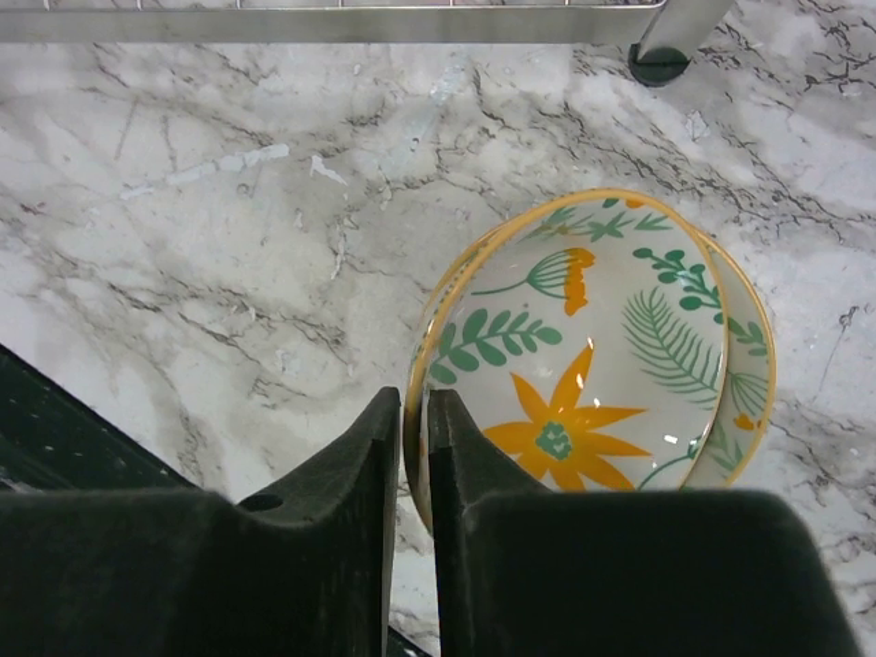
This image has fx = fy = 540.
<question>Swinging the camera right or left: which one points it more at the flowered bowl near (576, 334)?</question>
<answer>right</answer>
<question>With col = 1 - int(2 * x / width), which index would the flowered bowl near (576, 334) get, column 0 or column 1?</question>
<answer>column 0</answer>
